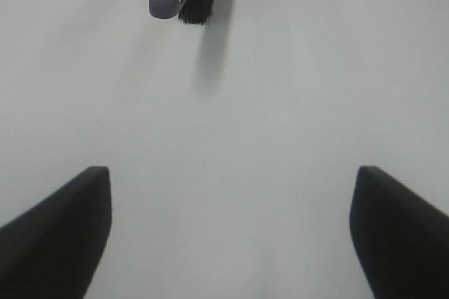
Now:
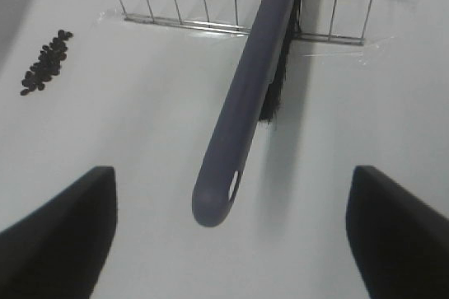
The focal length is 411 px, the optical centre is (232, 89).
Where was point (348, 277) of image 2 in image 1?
[269, 116]
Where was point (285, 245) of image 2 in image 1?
[218, 99]
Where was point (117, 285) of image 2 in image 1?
[69, 130]
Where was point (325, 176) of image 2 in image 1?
[249, 56]
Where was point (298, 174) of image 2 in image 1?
[228, 55]
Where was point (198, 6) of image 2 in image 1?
out of view
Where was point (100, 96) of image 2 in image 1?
[49, 7]
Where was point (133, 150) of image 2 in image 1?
[82, 42]
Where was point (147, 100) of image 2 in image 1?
[94, 10]
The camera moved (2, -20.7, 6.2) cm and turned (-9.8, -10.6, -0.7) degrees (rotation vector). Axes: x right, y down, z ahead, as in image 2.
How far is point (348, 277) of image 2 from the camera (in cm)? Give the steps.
In image 1: (269, 116)
Lens distortion: small
Without the rotation = (269, 116) rotated by (9.8, 10.6, 0.7) degrees = (348, 46)
Disparity in y = 46 - 277 = -231 px
Pixels from centre = 46 - 89 = -43 px
Depth = (focal length · move down - pixels from centre · move ahead) / disparity = (411 · (-20.7) - (-43) · 6.2) / (-231) = (-8507.7 - (-266.6)) / (-231) = -8241.1 / (-231) = 35.7 cm
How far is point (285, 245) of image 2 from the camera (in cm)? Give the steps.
In image 1: (218, 99)
Lens distortion: small
Without the rotation = (218, 99) rotated by (9.8, 10.6, 0.7) degrees = (295, 28)
Disparity in y = 28 - 245 = -217 px
Pixels from centre = 28 - 89 = -61 px
Depth = (focal length · move down - pixels from centre · move ahead) / disparity = (411 · (-20.7) - (-61) · 6.2) / (-217) = (-8507.7 - (-378.2)) / (-217) = -8129.5 / (-217) = 37.5 cm
